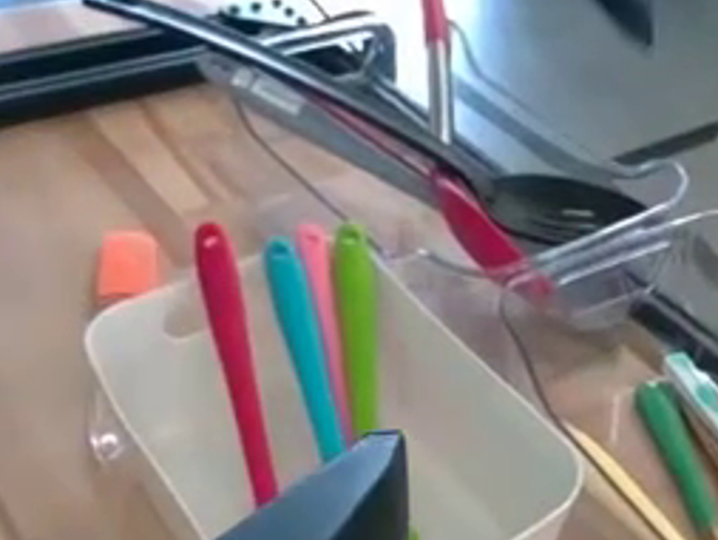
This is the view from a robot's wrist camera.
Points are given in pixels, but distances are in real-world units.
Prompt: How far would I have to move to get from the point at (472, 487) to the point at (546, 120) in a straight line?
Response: 2143 mm

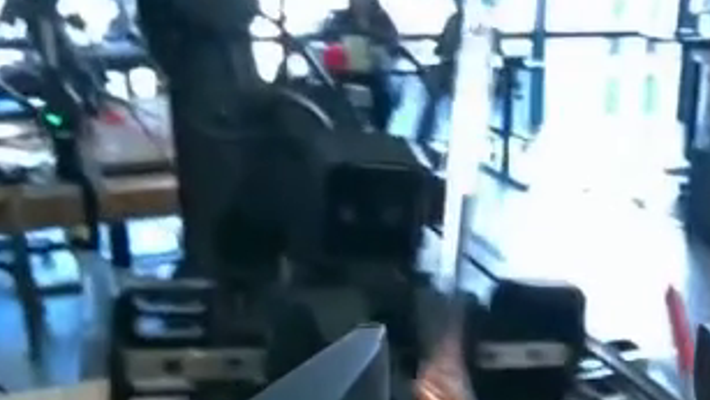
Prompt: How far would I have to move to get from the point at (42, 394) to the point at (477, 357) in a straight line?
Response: 646 mm

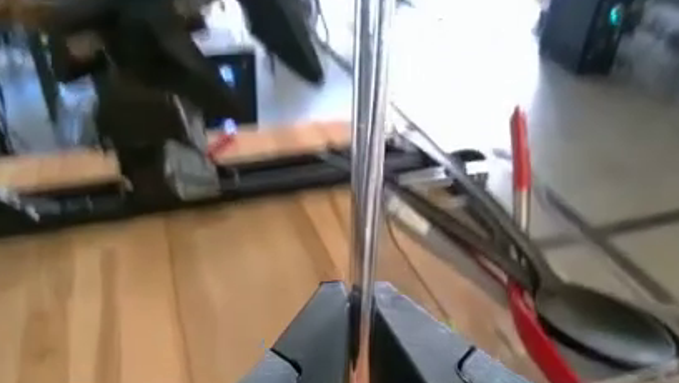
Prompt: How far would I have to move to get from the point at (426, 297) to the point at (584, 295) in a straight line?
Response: 158 mm

